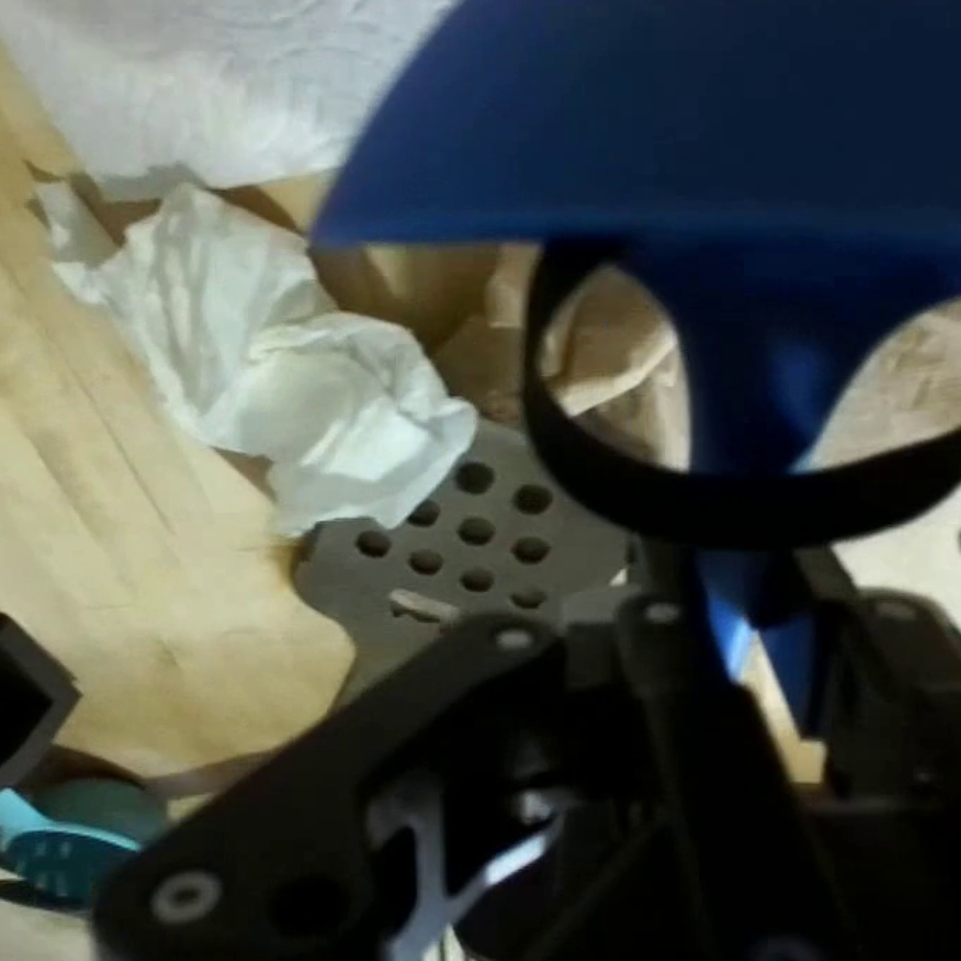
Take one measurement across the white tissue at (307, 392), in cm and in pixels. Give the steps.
Real size ≈ 9.0 cm
Edges: (144, 220), (415, 506)
Apparent size = sqrt((415 - 144)^2 + (506 - 220)^2) = 394 px
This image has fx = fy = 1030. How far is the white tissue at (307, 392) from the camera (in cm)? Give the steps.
Depth = focal length * real size / apparent size = 1030 * 9.0 / 394 = 23.5 cm
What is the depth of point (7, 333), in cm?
28.1
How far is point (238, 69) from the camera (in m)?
0.213
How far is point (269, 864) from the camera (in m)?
0.087
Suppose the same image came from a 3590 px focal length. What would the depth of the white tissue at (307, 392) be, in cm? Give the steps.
Depth = focal length * real size / apparent size = 3590 * 9.0 / 394 = 82.0 cm
